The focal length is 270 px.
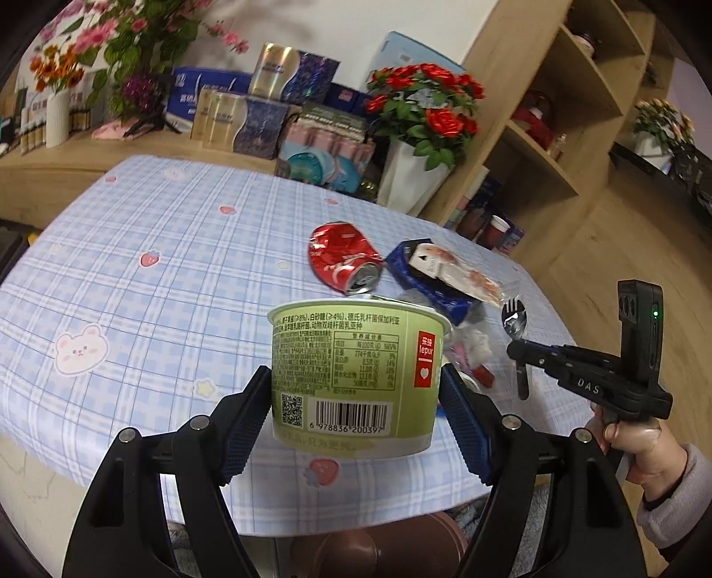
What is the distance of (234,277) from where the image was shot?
0.296 m

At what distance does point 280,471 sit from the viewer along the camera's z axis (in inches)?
6.85

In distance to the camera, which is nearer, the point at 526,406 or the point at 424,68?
the point at 526,406

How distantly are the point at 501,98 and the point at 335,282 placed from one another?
626 mm

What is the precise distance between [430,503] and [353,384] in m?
0.223

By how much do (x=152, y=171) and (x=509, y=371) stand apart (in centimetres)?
73.1

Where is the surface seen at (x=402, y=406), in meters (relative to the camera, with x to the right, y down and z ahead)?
(0.016, 0.036, 0.084)

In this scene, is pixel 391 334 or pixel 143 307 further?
pixel 143 307

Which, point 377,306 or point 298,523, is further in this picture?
point 298,523

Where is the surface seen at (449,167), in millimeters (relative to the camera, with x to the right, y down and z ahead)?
(205, -274, 516)

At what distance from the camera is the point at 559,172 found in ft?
1.879

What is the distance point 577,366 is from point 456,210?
0.638m

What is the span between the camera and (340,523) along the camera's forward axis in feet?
0.550

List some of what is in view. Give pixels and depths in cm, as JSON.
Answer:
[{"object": "blue box", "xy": [426, 284], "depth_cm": 37.0}, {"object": "checked tablecloth", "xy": [155, 266], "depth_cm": 25.4}, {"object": "crushed red can", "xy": [345, 262], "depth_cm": 31.9}]

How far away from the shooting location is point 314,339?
89mm

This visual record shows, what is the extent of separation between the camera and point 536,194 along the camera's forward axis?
0.802 meters

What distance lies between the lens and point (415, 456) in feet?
0.735

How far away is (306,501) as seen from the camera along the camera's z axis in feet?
0.540
